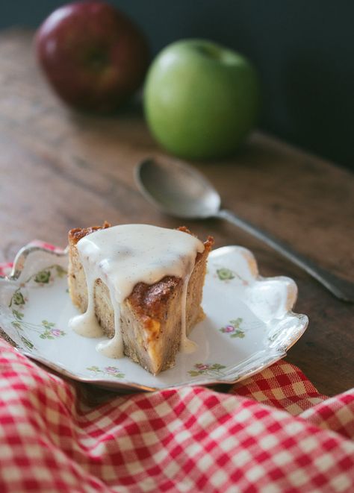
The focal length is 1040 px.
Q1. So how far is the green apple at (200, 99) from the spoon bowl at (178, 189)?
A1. approximately 64 millimetres

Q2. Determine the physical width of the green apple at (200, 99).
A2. approximately 72 millimetres

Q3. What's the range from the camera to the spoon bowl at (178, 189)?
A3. approximately 592 millimetres

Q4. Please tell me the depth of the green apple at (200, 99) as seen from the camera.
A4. approximately 622 millimetres

